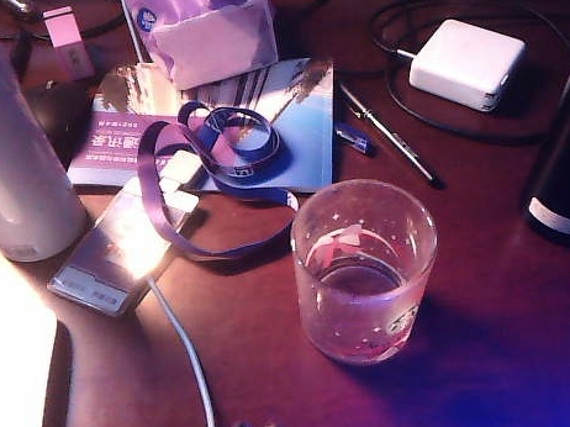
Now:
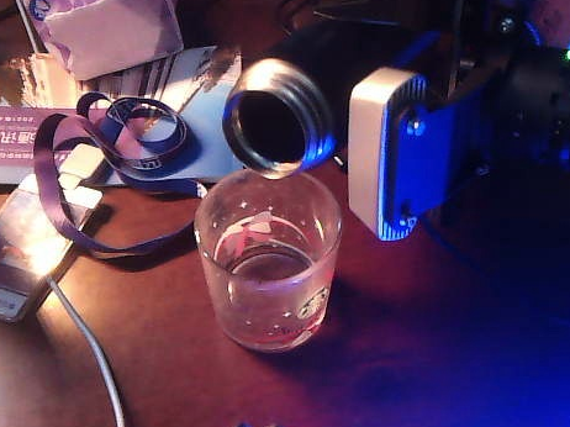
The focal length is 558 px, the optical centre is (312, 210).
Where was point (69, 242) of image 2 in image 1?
[167, 243]
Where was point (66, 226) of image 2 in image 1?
[165, 228]
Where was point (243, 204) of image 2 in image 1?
[336, 216]
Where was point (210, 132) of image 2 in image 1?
[301, 143]
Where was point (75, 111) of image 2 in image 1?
[176, 119]
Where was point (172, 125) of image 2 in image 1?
[265, 135]
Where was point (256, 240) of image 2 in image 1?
[344, 251]
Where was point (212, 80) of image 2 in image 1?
[304, 92]
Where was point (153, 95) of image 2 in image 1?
[248, 105]
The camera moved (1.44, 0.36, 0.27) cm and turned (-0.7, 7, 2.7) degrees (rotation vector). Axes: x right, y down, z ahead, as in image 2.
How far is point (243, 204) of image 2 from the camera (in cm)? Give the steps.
Same point in image 1: (336, 216)
Lens distortion: small
Without the rotation = (336, 216) rotated by (0.7, -7, -2.7) degrees = (268, 210)
Disparity in x = 268 − 243 = 25 px
Pixels from centre = 268 − 312 = -44 px
Depth = (focal length × move right − pixels from centre × move ahead) / disparity = (558 × 1.44 − (-44) × 0.27) / 25 = (803.52 − (-11.88)) / 25 = 815.4 / 25 = 32.6 cm
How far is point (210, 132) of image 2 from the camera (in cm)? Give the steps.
Same point in image 1: (301, 143)
Lens distortion: small
Without the rotation = (301, 143) rotated by (0.7, -7, -2.7) degrees = (229, 138)
Disparity in x = 229 − 210 = 19 px
Pixels from centre = 229 − 312 = -83 px
Depth = (focal length × move right − pixels from centre × move ahead) / disparity = (558 × 1.44 − (-83) × 0.27) / 19 = (803.52 − (-22.41)) / 19 = 825.93 / 19 = 43.5 cm
